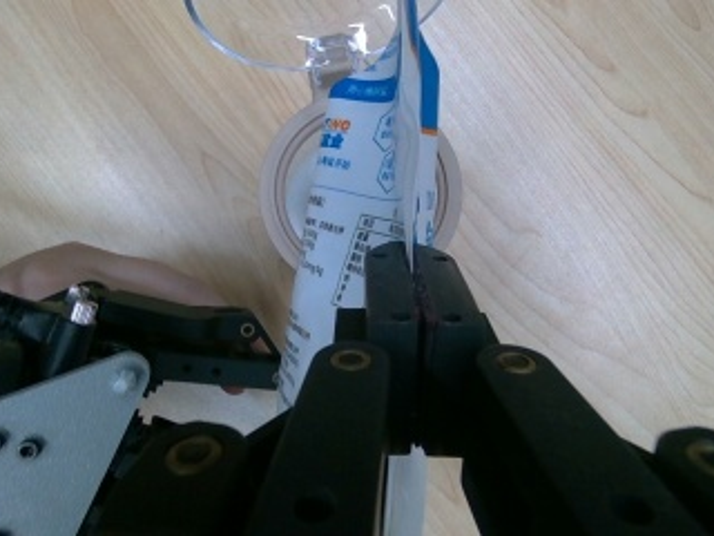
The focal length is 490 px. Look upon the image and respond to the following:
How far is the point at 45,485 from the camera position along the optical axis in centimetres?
11.2

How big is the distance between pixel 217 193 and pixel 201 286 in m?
0.084

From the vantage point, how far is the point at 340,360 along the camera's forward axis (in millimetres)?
75

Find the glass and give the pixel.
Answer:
[273,43]

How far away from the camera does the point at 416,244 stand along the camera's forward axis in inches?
4.75

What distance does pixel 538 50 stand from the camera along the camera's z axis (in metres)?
0.282

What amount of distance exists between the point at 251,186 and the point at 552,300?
187 mm

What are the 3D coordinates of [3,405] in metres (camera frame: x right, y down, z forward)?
(-0.078, 0.030, 0.107)

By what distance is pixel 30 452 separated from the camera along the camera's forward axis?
0.362 feet

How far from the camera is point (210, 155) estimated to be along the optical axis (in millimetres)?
279

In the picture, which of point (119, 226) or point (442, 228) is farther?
point (119, 226)

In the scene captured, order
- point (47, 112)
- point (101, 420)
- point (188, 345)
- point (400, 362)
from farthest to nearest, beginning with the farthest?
point (47, 112), point (188, 345), point (101, 420), point (400, 362)

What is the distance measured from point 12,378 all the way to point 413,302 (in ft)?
0.347

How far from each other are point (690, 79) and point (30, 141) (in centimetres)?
38.8

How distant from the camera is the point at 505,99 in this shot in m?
0.282

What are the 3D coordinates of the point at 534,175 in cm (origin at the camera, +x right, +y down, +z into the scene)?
(10.4, -5.4, 28.3)

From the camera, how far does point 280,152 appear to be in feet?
0.614

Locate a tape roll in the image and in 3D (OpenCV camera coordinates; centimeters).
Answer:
(277, 190), at (-3.1, -3.0, 18.8)
